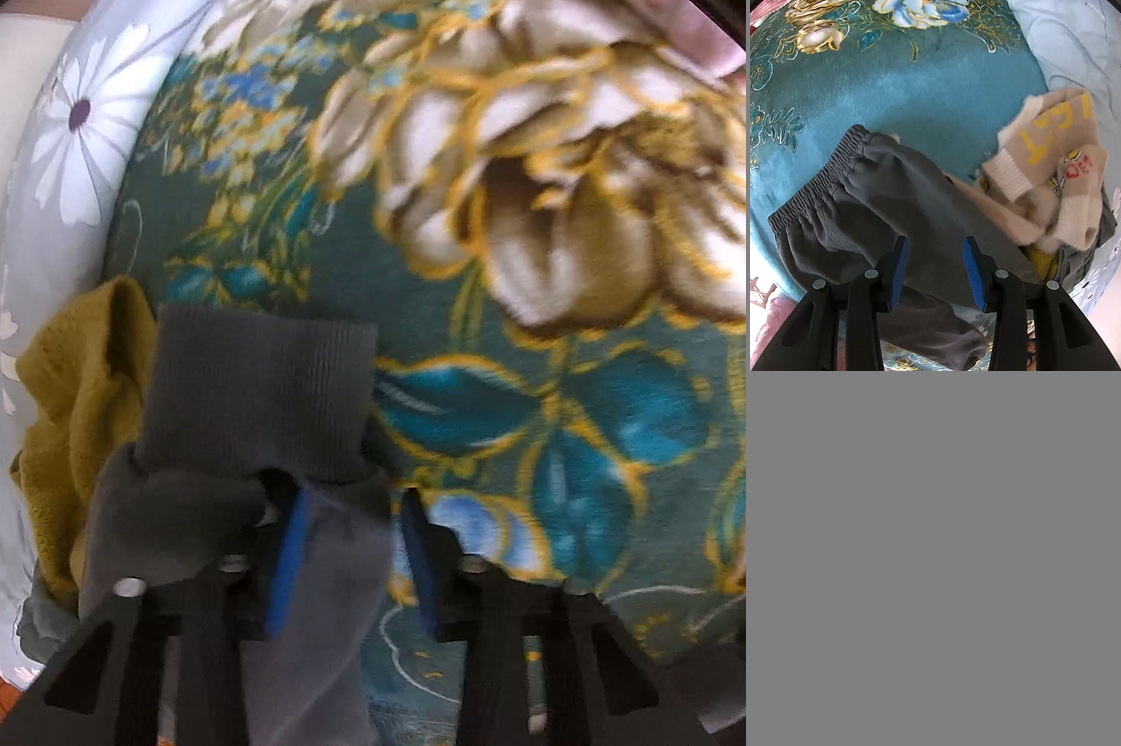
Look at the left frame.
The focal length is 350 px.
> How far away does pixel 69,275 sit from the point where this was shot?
18.1 cm.
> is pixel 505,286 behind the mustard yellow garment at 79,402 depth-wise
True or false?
False.
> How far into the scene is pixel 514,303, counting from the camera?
11.0 cm.
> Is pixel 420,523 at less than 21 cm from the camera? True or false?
True.
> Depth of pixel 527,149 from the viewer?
9.8 cm.
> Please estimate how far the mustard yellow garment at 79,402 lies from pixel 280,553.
19.5 cm.
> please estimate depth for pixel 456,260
11.6 cm.
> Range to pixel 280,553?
7.8 cm.
